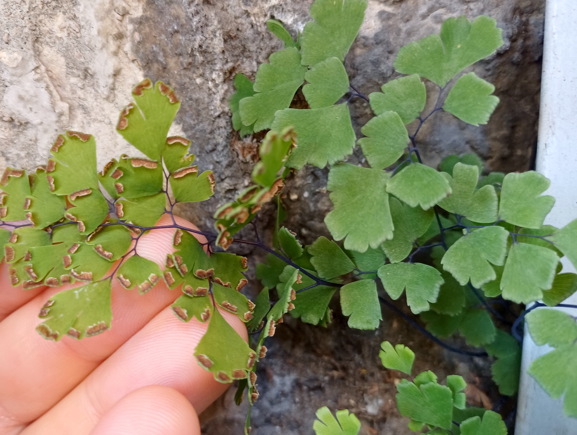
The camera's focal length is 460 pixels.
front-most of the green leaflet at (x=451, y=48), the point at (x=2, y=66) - The green leaflet at (x=451, y=48).
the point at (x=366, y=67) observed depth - 9.0 centimetres.
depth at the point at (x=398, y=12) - 8.8 centimetres.
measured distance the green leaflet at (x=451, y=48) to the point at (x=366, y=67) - 1.8 centimetres.
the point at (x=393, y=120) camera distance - 7.4 centimetres.
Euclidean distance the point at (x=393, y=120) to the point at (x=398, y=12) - 2.8 centimetres.
